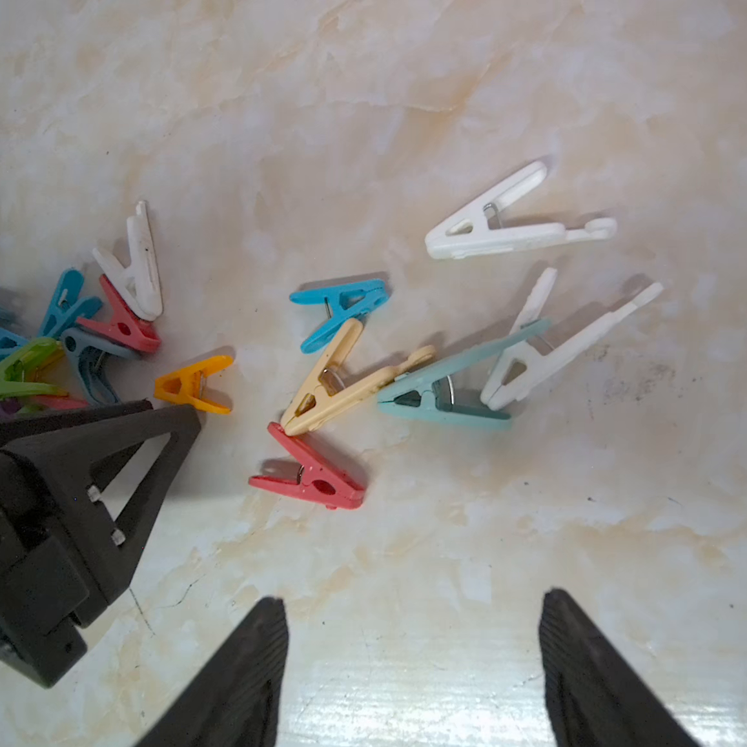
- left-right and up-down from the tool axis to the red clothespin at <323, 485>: left by 4.6 centimeters, down by 4.5 centimeters
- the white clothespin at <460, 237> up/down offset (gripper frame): up by 5.3 centimeters
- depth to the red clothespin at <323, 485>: 20.4 centimeters
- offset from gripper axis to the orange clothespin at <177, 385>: left by 13.5 centimeters, down by 2.3 centimeters
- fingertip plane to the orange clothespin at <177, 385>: 15.1 centimeters
